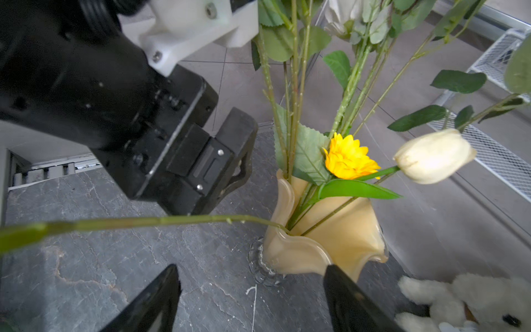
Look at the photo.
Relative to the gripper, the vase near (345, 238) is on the right.
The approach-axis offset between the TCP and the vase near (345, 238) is 120 millimeters.
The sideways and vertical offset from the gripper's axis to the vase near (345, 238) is 118 millimeters right and 103 millimeters down.
